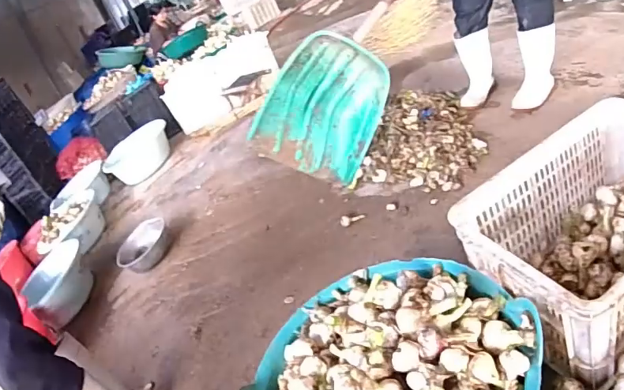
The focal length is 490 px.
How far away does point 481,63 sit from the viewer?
1.695 meters

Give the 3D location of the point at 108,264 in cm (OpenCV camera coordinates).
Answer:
(-96.9, 26.3, 213.4)

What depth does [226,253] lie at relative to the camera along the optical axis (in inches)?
64.93

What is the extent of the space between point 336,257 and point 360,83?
0.510m

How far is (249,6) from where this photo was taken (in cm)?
493.0

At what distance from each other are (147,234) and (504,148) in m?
1.367

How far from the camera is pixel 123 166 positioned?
107.69 inches

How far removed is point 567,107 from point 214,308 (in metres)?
1.359

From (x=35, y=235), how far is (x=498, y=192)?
2454 mm

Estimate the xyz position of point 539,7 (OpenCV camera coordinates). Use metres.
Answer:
(0.699, -0.672, 1.427)

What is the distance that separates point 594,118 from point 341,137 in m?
0.696

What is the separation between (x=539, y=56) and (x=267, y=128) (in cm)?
98.6

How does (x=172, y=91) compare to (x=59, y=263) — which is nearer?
(x=59, y=263)

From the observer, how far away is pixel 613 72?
1563 mm

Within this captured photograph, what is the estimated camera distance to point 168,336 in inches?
57.33

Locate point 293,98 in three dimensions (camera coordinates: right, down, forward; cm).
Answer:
(-5.9, -26.7, 132.5)

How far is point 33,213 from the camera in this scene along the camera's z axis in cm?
286.6

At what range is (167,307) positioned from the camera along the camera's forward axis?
157.5 cm

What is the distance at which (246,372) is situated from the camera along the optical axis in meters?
1.182
